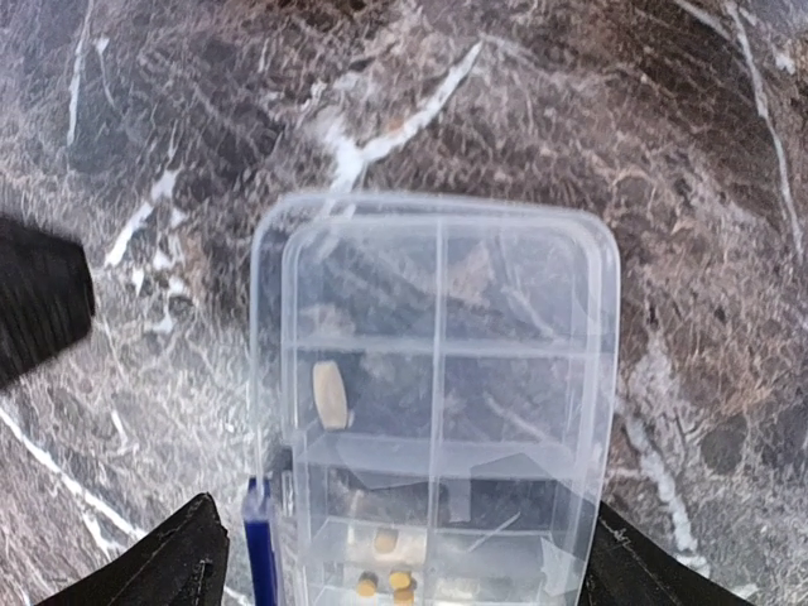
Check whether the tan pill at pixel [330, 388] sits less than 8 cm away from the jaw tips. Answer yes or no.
yes

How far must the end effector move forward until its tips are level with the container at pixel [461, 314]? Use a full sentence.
Measured along the approach axis, the fingertips are short of the container at pixel [461, 314] by 2.6 cm.

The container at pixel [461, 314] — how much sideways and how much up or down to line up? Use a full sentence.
The lateral and vertical move bringing the gripper in line with the container at pixel [461, 314] is 1.5 cm to the right and 4.2 cm up.

